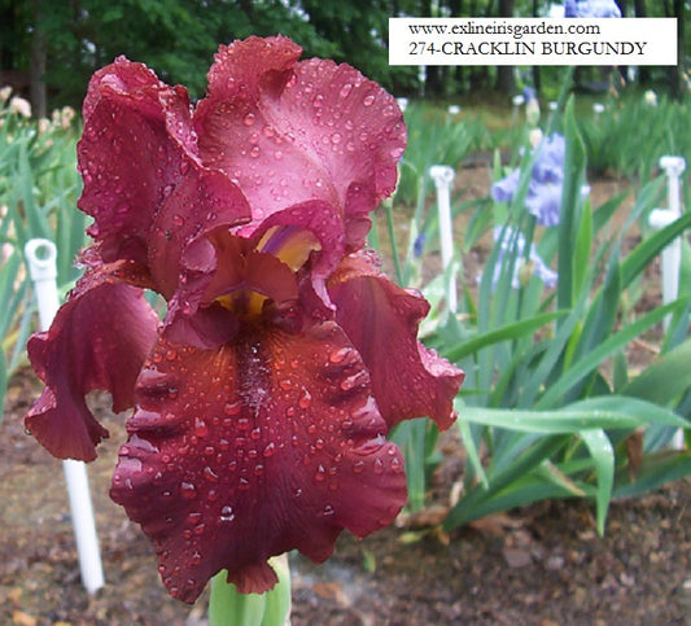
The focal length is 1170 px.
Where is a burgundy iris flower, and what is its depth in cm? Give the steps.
Location: (240, 314)
Edge pixels: (236, 42), (248, 590)
Span in pixels = sqrt((248 - 236)^2 + (590 - 42)^2) = 548 px
True span: about 15.6 cm
Distance = focal length * true span / span in pixels = 1170 * 15.6 / 548 = 33.3 cm
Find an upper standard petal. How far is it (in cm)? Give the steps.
Location: (148, 171)
Edge pixels: (114, 62), (174, 288)
Span in pixels = sqrt((174 - 114)^2 + (288 - 62)^2) = 234 px
True span: about 6.6 cm
Distance = focal length * true span / span in pixels = 1170 * 6.6 / 234 = 33.0 cm
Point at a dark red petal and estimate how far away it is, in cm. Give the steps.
Location: (254, 455)
Edge pixels: (125, 507), (374, 406)
Span in pixels = sqrt((374 - 125)^2 + (507 - 406)^2) = 269 px
True span: about 7.4 cm
Distance = focal length * true span / span in pixels = 1170 * 7.4 / 269 = 32.2 cm
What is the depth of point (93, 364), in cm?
35.7
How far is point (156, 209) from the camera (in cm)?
33.6
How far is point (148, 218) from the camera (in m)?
0.338
